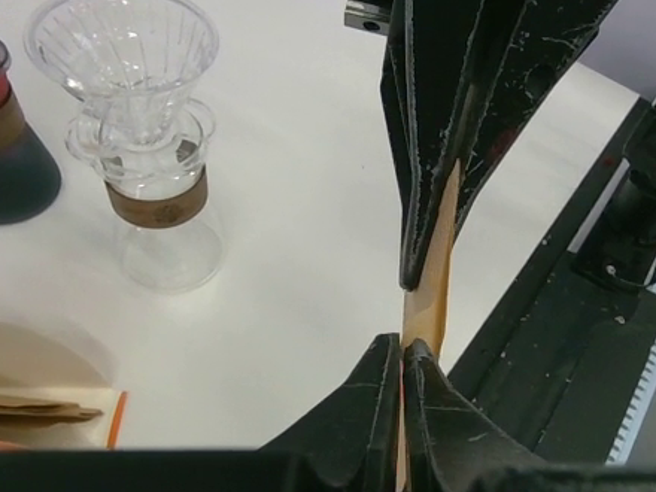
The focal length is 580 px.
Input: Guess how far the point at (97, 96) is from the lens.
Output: Around 13.7 inches
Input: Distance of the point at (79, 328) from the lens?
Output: Around 18.8 inches
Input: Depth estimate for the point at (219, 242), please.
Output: Around 21.1 inches
